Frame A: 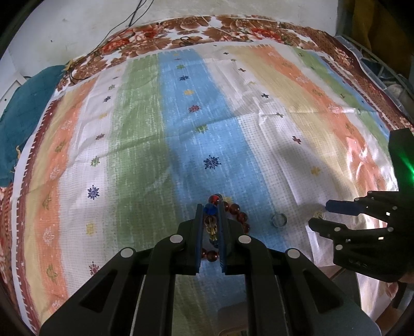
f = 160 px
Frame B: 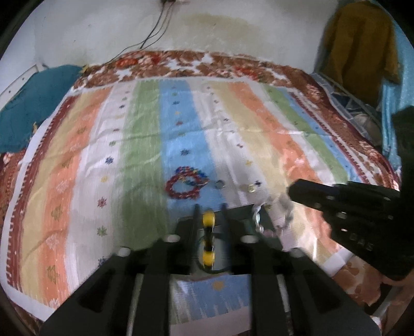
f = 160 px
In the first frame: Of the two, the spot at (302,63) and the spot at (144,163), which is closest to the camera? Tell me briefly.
The spot at (144,163).

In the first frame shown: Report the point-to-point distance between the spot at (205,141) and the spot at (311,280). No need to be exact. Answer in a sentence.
My estimate is 8 inches.

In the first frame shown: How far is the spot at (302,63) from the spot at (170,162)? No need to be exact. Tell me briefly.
Around 22 inches.

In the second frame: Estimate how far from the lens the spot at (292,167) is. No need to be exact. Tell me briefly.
16 inches, roughly.

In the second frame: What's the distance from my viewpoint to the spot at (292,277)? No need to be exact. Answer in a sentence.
It's roughly 2 inches from the lens.

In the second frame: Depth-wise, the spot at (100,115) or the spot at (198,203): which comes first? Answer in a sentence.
That's the spot at (198,203).

